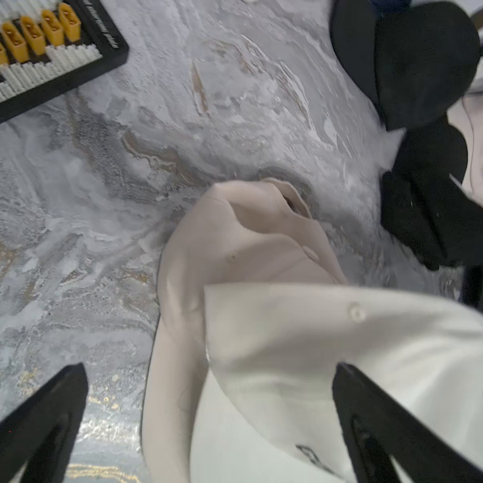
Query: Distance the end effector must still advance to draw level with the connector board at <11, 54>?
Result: 15.8 cm
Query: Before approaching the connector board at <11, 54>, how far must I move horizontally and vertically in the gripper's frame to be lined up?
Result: Left 14.0 cm, then up 10.4 cm
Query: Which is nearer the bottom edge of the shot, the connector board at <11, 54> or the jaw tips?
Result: The jaw tips
